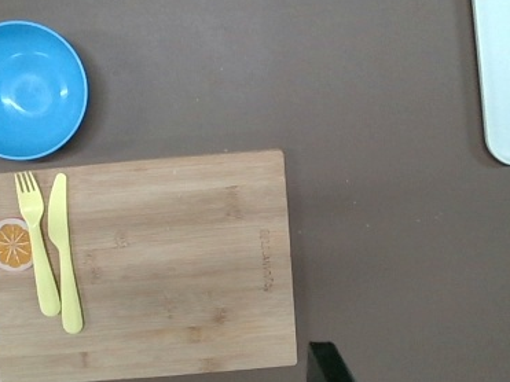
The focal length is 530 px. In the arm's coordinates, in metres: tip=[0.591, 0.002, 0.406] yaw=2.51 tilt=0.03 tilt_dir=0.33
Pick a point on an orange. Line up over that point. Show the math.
Orange: at (10, 250)
Going straight down, the gripper lands at: (182, 168)
Offset right in the picture ~ -0.185 m
Offset up in the picture ~ -0.084 m
Picture right, in the arm's axes = (cos(yaw), sin(yaw)) = (cos(2.51), sin(2.51)) = (-0.807, 0.590)
Picture up, in the arm's axes = (-sin(yaw), cos(yaw)) = (-0.590, -0.807)
Move = offset right * picture right + offset up * picture up = -0.185 * (-0.807, 0.590) + (-0.084) * (-0.590, -0.807) = (0.199, -0.041) m
New position = tip + move = (0.591, 0.002) + (0.199, -0.041) = (0.790, -0.039) m
Distance to move = sqrt(0.199**2 + (-0.041)**2) = 0.203 m
Lined up already (within 0.02 m)? 0.203 >= 0.02, so no
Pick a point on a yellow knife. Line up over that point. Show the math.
Yellow knife: at (59, 232)
Going straight down, the gripper lands at: (182, 168)
Offset right in the picture ~ -0.131 m
Offset up in the picture ~ -0.065 m
Picture right, in the arm's axes = (cos(yaw), sin(yaw)) = (cos(2.51), sin(2.51)) = (-0.807, 0.590)
Picture up, in the arm's axes = (-sin(yaw), cos(yaw)) = (-0.590, -0.807)
Move = offset right * picture right + offset up * picture up = -0.131 * (-0.807, 0.590) + (-0.065) * (-0.590, -0.807) = (0.144, -0.025) m
New position = tip + move = (0.591, 0.002) + (0.144, -0.025) = (0.735, -0.023) m
Distance to move = sqrt(0.144**2 + (-0.025)**2) = 0.146 m
Lined up already (within 0.02 m)? 0.146 >= 0.02, so no
